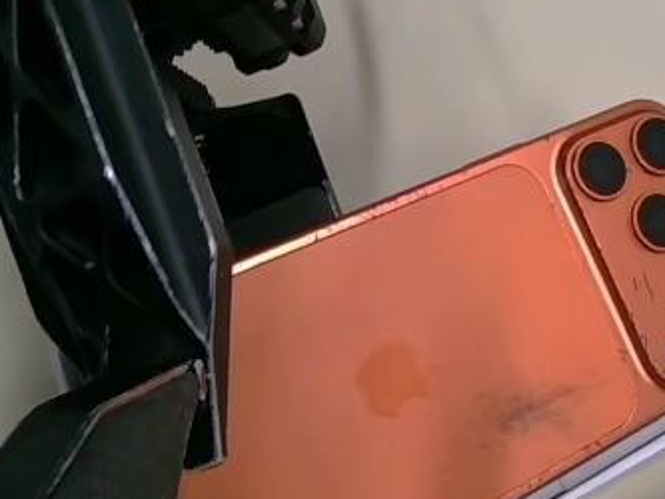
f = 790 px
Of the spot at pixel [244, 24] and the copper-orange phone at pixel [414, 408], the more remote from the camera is the copper-orange phone at pixel [414, 408].
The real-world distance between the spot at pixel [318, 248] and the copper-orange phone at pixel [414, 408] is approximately 1.8 in.
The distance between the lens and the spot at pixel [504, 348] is 7.7 in.
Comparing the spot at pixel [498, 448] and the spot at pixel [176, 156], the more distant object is the spot at pixel [498, 448].
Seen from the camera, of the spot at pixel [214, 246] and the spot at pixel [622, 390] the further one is the spot at pixel [622, 390].
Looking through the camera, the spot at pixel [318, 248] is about 7.6 in away.
